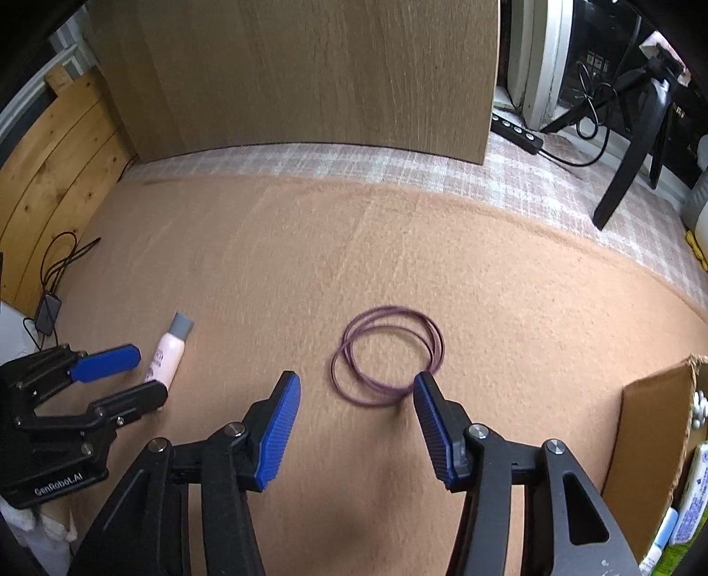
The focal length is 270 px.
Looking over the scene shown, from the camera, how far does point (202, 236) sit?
8.52 inches

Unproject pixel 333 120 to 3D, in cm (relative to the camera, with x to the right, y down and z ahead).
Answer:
(-2.1, -17.4, 21.2)

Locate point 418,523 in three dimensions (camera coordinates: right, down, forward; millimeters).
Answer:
(34, 114, 108)

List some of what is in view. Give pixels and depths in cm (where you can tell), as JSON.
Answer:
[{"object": "bottle", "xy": [170, 349], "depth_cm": 15.9}, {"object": "black stand leg", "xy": [628, 168]}, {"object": "power strip", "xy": [517, 129], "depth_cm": 19.6}, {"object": "open cardboard box", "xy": [651, 443]}]

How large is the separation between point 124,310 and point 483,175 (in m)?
0.362

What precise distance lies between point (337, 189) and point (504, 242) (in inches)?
5.19

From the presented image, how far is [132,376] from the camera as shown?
0.173 m

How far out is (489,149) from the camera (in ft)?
0.660

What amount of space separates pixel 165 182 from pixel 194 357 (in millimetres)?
286

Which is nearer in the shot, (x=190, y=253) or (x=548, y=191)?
(x=548, y=191)

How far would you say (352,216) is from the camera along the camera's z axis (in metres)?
0.190

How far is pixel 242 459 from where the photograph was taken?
68 millimetres

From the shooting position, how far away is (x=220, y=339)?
0.561 feet

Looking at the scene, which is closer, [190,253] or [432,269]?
[432,269]

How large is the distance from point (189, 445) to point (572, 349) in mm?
197

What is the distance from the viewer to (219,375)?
161 millimetres

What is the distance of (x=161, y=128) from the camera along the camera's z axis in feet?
0.891
